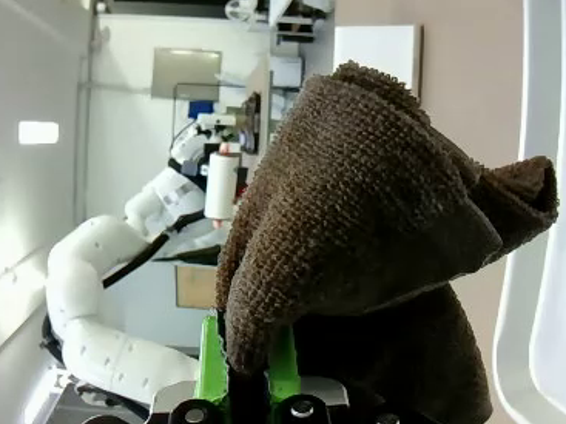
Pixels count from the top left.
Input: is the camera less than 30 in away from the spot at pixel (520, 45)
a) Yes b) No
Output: a
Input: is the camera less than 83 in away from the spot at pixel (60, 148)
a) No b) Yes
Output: a
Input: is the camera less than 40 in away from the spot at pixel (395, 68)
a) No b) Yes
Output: b
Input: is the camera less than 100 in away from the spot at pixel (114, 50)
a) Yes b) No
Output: b
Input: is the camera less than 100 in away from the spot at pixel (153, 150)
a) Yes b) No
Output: b
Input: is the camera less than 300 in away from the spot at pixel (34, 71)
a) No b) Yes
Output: b
